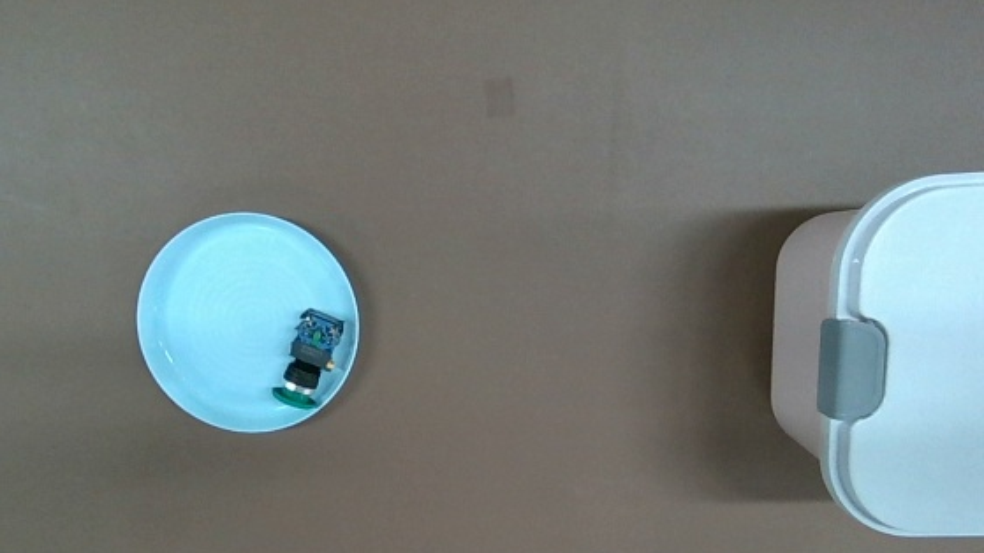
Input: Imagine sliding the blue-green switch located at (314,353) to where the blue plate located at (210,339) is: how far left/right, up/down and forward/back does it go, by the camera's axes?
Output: left 9.4 centimeters; up 1.1 centimeters; forward 2.8 centimeters
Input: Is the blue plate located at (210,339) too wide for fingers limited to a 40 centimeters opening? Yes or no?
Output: no
